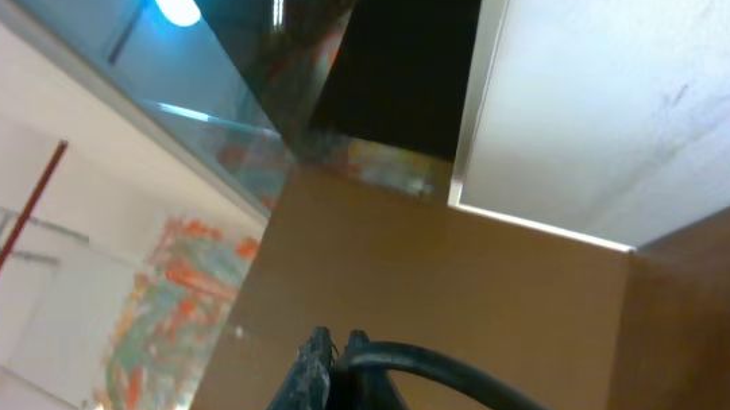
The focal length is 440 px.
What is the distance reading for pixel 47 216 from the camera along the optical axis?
210.9 centimetres

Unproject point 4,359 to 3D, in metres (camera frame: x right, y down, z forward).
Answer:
(-2.120, 0.910, 2.485)

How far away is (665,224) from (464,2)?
0.698 metres

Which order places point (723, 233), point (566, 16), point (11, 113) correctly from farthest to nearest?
1. point (11, 113)
2. point (723, 233)
3. point (566, 16)

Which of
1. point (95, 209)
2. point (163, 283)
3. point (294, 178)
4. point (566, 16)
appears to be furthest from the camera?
point (163, 283)

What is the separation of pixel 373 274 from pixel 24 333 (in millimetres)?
2657

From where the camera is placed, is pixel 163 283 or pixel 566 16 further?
pixel 163 283

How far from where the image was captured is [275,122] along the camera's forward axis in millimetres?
1121

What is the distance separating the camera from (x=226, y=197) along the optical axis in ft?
6.158

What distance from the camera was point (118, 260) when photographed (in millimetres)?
2616

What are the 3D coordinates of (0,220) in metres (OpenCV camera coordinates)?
(-1.697, 0.073, 1.945)

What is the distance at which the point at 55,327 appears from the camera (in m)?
2.521

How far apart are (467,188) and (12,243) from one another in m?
2.081

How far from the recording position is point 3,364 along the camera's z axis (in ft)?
8.126

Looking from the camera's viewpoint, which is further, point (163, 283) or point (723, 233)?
point (163, 283)

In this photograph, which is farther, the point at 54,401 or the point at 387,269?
the point at 54,401

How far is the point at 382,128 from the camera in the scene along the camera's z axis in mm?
1026

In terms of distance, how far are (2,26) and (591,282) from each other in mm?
1334

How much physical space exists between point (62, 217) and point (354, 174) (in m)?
1.902

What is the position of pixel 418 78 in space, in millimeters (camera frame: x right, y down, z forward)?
(129, -304, 1051)

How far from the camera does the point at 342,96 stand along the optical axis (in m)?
1.067

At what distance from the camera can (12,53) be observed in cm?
101.1

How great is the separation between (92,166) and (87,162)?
0.135 ft
